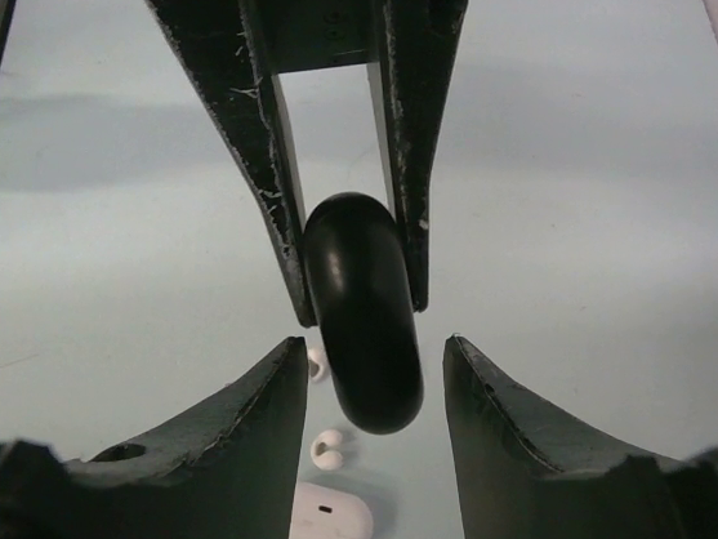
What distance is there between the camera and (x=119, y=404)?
0.394 m

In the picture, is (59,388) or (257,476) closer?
(257,476)

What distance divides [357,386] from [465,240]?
34.5cm

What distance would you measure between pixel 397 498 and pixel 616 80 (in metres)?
0.454

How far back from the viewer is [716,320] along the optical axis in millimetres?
456

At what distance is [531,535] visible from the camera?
0.064m

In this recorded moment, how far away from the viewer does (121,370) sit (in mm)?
403

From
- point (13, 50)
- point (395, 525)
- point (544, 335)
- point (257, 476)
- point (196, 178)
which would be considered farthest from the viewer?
point (13, 50)

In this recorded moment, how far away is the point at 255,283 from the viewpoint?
43.7 cm

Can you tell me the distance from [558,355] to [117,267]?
351mm

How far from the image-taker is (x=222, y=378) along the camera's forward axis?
40.6 centimetres

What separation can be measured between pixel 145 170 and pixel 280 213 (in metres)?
0.375

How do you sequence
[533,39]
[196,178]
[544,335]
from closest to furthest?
1. [544,335]
2. [196,178]
3. [533,39]

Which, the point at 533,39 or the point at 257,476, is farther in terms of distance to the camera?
the point at 533,39

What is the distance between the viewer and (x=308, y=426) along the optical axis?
0.397m

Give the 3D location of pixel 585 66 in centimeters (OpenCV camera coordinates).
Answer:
(23.0, -20.5, 55.7)

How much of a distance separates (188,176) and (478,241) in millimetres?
249

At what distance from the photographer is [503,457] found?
0.256ft

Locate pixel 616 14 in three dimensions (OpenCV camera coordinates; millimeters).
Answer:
(277, -274, 591)

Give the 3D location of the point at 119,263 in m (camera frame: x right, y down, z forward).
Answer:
(-0.186, -0.004, 0.435)

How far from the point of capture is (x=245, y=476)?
7.8cm

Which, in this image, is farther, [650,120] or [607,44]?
[607,44]

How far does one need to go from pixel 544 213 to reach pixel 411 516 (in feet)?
0.903
